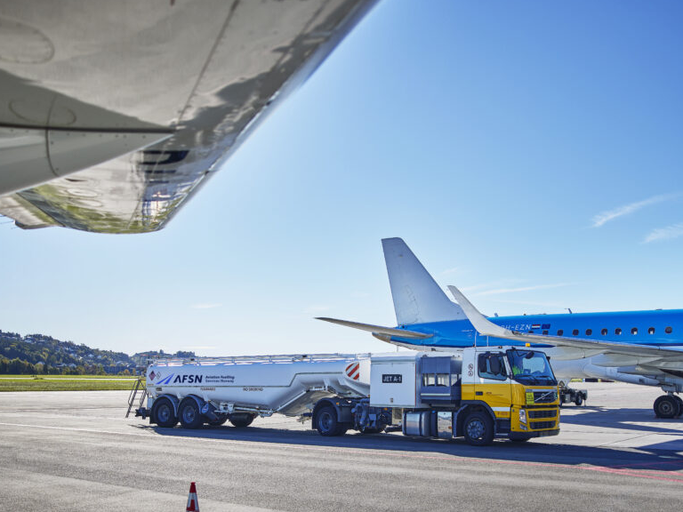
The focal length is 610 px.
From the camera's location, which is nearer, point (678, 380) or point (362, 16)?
point (362, 16)

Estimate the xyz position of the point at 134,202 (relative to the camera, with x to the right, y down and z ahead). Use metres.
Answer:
(-1.49, -0.39, 4.50)

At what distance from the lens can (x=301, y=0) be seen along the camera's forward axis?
246 cm

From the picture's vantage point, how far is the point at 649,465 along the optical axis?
11680mm

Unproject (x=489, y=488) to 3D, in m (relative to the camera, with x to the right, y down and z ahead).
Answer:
(2.34, 3.67, 9.52)

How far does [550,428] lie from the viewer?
15259 mm

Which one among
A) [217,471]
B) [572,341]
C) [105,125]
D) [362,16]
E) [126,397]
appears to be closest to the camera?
[362,16]

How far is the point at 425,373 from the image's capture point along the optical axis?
16.9m

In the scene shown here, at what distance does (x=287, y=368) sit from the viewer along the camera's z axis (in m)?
19.4

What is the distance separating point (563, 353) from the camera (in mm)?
23727

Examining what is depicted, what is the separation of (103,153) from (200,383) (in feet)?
62.2

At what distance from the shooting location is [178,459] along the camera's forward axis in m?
13.1

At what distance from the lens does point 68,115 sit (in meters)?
3.03

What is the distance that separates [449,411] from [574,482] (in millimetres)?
6493

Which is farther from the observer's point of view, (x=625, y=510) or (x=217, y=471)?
(x=217, y=471)

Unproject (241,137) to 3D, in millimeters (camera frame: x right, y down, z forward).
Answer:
(-555, -660, 3464)

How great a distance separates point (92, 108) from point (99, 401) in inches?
1424

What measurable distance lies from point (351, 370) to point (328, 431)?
1.89 m

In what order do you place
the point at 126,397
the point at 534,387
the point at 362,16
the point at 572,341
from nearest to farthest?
the point at 362,16 → the point at 534,387 → the point at 572,341 → the point at 126,397

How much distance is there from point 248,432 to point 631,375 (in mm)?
15465

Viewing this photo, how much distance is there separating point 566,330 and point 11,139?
1003 inches

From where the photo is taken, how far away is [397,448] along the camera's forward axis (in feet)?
49.0

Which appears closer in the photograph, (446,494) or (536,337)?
(446,494)
